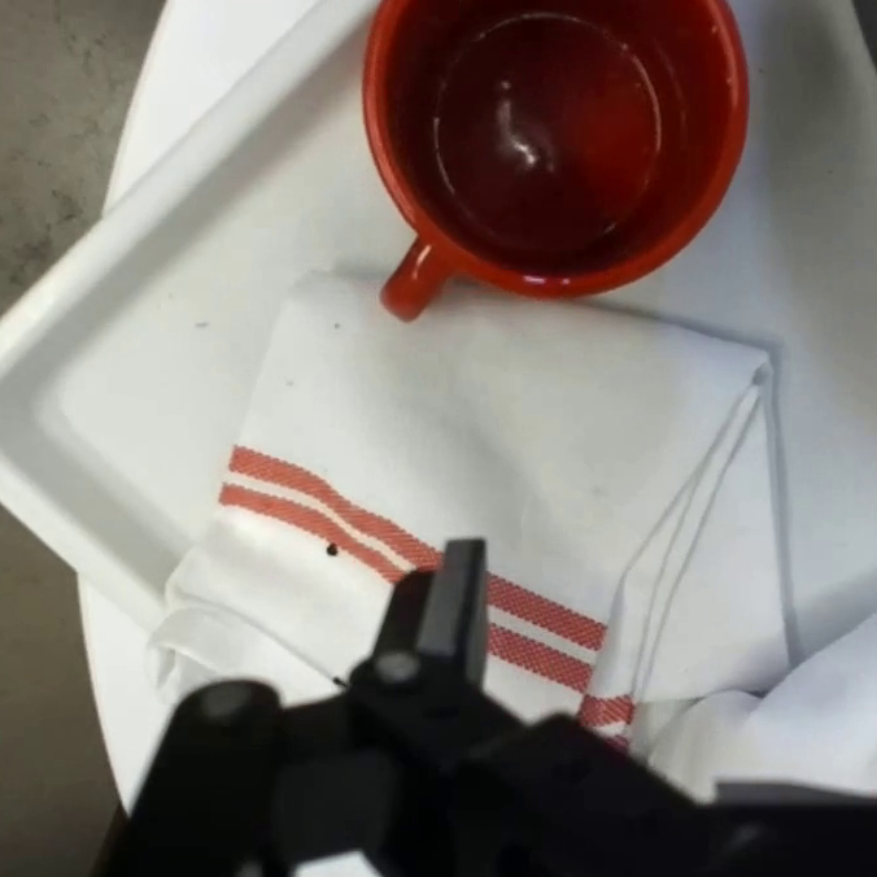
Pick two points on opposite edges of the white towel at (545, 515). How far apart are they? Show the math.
True size ≈ 19.3 cm
Edges: (223, 484), (775, 538)
Apparent size = √((775 − 223)² + (538 − 484)²) = 555 px
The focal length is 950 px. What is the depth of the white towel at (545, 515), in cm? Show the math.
Depth = focal length × true size ÷ apparent size = 950 × 19.3 ÷ 555 = 33.0 cm
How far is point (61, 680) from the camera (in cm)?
117.2
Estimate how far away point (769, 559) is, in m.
0.343
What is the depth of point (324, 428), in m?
0.316
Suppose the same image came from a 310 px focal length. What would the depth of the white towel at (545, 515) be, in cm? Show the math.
Depth = focal length × true size ÷ apparent size = 310 × 19.3 ÷ 555 = 10.8 cm
